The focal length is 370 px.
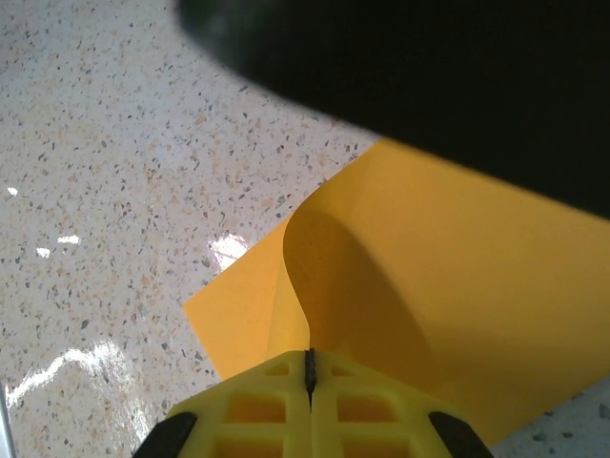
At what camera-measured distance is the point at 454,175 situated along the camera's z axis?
12.5 cm

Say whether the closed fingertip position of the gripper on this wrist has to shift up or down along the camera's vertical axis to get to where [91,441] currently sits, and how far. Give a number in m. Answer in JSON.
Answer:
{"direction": "down", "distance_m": 0.058}

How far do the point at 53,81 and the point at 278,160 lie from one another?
0.526 ft

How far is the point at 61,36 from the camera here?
0.715ft

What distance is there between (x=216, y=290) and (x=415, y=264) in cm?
7.9

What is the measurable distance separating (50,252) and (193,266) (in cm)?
9.3

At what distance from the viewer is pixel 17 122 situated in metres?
0.221

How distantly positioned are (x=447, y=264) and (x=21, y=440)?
0.213m

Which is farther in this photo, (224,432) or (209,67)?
(209,67)

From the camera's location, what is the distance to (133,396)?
15.9 cm

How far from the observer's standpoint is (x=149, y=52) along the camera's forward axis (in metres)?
0.189

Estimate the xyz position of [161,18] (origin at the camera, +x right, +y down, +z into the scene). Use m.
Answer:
(-0.074, -0.110, 0.189)

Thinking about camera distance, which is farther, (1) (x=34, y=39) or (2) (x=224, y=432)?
(1) (x=34, y=39)

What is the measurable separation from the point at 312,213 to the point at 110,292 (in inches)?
4.16

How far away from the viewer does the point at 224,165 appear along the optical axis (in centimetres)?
16.1

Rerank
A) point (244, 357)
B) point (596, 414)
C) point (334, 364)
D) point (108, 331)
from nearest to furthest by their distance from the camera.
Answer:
point (334, 364) < point (596, 414) < point (244, 357) < point (108, 331)

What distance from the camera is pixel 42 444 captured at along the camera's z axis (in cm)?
17.4

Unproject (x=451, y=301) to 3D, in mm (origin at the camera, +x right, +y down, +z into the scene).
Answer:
(46, 22, 119)

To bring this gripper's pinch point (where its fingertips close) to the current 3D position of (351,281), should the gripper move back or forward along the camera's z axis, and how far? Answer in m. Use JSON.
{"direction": "forward", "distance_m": 0.039}

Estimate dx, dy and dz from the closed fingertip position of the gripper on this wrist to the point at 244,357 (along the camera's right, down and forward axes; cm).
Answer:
(-2.5, 1.3, 5.0)

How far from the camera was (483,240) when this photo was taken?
11.8 centimetres

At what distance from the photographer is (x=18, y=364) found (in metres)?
0.188

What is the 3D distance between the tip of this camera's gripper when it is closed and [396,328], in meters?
0.042

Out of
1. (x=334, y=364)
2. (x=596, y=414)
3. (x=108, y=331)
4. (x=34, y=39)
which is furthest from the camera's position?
(x=34, y=39)

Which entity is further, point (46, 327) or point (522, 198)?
point (46, 327)

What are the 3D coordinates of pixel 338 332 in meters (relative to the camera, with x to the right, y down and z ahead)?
(0.011, 0.035, 0.130)

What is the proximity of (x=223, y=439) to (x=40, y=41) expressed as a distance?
0.269 m
